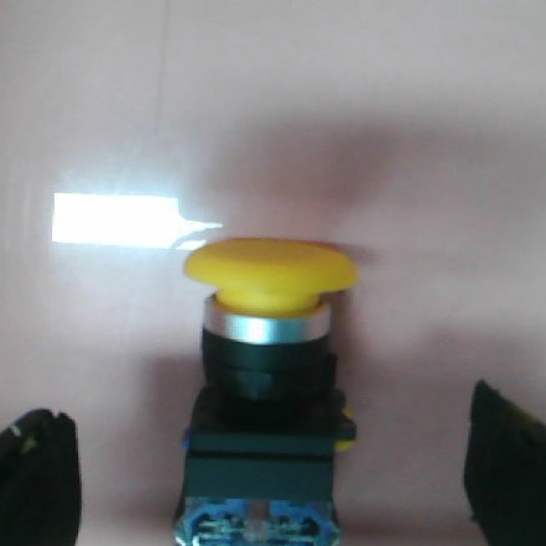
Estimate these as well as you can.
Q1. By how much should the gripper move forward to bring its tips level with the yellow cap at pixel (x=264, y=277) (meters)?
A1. 0.017 m

